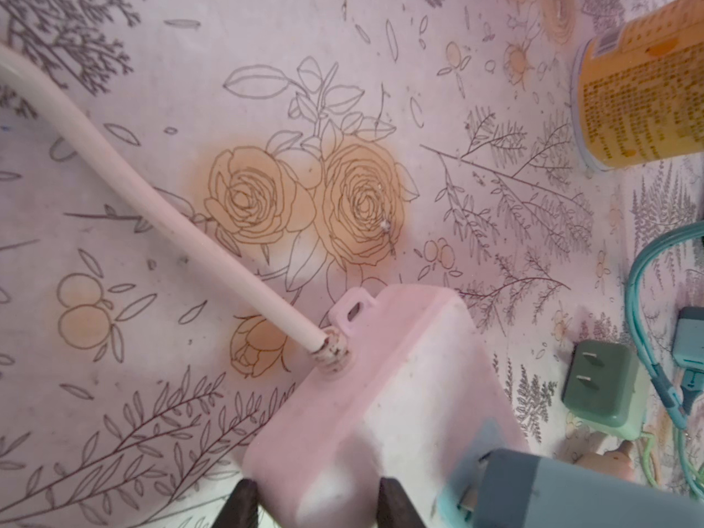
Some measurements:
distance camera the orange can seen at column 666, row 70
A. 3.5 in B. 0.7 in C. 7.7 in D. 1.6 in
C
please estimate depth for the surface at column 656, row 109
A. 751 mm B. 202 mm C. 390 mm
B
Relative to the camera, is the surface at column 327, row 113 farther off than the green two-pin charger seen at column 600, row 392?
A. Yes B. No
B
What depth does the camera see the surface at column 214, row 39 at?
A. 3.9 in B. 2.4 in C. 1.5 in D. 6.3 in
A
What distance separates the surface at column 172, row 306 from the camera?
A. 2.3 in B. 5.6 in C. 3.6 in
C
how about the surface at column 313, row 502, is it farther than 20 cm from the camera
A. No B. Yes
A
